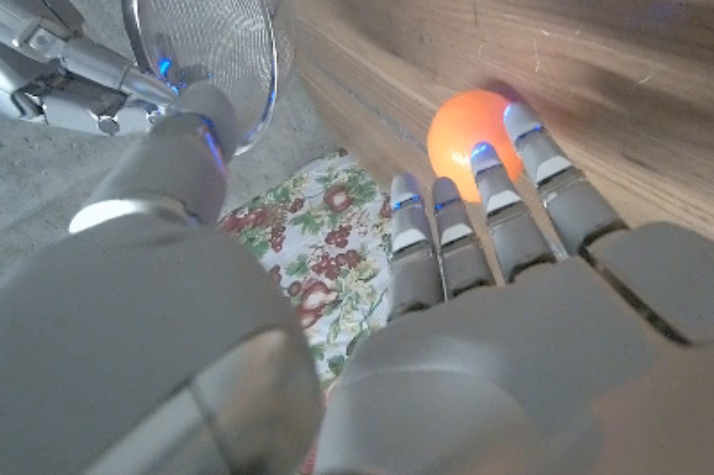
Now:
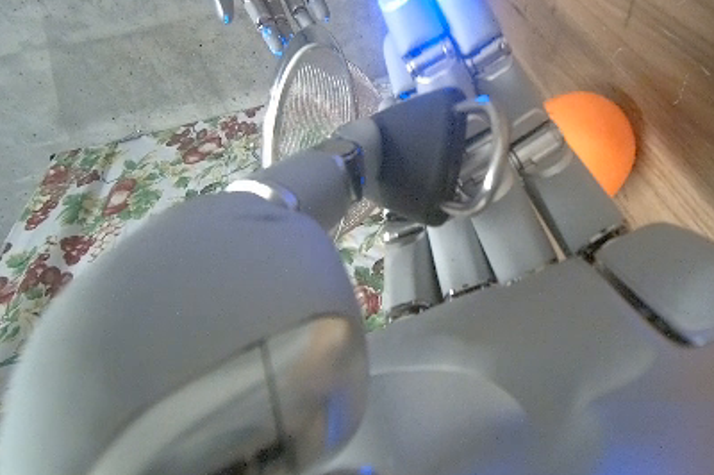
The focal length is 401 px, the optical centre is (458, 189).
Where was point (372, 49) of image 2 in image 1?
hidden
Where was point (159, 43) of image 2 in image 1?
[51, 222]
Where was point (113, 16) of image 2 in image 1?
out of view
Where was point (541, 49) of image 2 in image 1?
[425, 76]
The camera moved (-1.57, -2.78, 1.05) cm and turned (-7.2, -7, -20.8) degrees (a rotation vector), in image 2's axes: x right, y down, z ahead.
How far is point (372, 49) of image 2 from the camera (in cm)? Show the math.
In image 1: hidden, so can't triangulate
Depth by eye ≈ 103.0 cm
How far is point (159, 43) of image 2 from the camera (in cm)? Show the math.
In image 1: (51, 222)
Lens distortion: small, but non-square pixels can throw off triangulation
Depth by eye ≈ 85.0 cm
